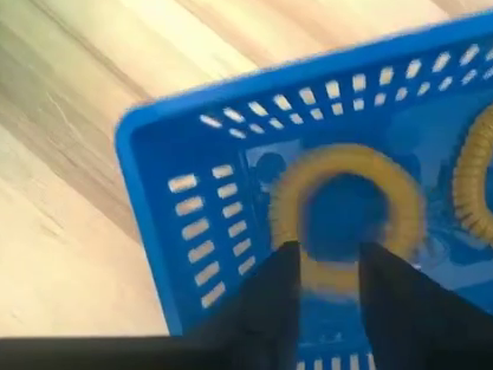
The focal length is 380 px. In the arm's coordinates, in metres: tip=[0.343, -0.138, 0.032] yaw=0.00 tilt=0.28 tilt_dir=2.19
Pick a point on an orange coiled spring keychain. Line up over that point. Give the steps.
Orange coiled spring keychain: pixel (348, 215)
Where the gripper would land: (338, 227)
Offset right in the image: about 0.004 m
Offset up in the image: about 0.004 m
Image right, in the arm's axes = (cos(yaw), sin(yaw)) = (cos(0.00), sin(0.00)) = (1.000, 0.000)
Image up, in the arm's axes = (-sin(yaw), cos(yaw)) = (0.000, 1.000)
Move = offset right * image right + offset up * image up = 0.004 * (1.000, 0.000) + 0.004 * (0.000, 1.000) = (0.004, 0.004) m
New position = tip + move = (0.343, -0.138) + (0.004, 0.004) = (0.347, -0.134) m
Length of the move = sqrt(0.004^2 + 0.004^2) = 0.006 m
Already lined up (within 0.02 m)? 0.006 < 0.02, so yes
